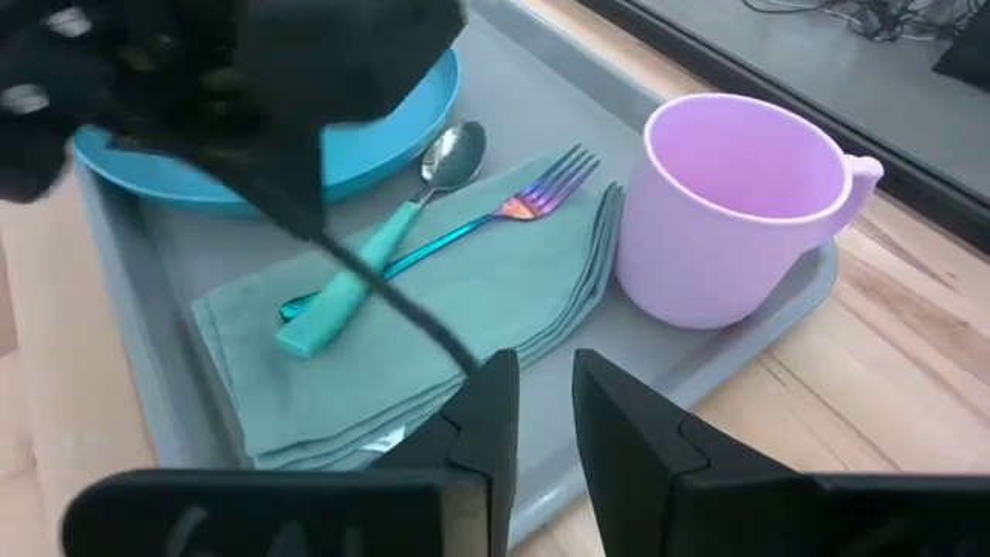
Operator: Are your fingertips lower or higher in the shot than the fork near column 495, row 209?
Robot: In the shot, the fingertips appear lower than the fork near column 495, row 209.
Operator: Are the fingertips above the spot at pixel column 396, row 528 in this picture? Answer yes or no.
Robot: Yes.
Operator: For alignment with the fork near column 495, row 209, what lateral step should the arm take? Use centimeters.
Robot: About 1.2 cm left.
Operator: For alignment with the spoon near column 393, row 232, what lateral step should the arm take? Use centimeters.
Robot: About 7.1 cm left.
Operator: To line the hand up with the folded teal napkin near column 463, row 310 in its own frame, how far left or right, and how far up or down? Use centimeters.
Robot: It's 2.9 cm left and 5.3 cm down.
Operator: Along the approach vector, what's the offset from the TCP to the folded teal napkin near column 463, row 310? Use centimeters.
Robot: 15.1 cm in the pointing direction.
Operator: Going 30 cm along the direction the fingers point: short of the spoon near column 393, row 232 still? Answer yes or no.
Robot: No.
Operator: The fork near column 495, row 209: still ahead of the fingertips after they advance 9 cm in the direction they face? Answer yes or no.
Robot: Yes.
